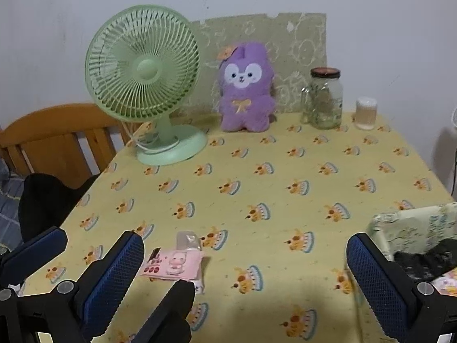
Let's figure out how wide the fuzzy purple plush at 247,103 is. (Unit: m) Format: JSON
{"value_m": 0.120}

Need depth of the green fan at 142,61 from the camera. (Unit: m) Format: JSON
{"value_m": 0.354}

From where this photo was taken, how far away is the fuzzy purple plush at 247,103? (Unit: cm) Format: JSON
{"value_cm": 56.2}

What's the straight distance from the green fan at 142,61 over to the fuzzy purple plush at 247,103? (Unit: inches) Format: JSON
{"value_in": 10.7}

